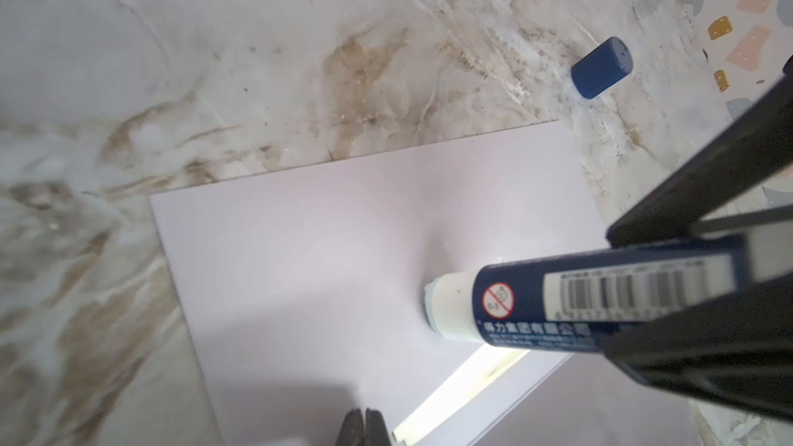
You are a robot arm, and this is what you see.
Input: Teleop question: on the wrist feed, do I drive up or down to aim at the white cylindrical glue stick at (448, 291)?
Output: Up.
Input: Test item: indicate whether the white cylindrical glue stick at (448, 291) is located left or right of the gripper.
Output: Right.
Input: how far ahead of the gripper tips is the white cylindrical glue stick at (448, 291) along its axis
[m]
Output: 0.031 meters.
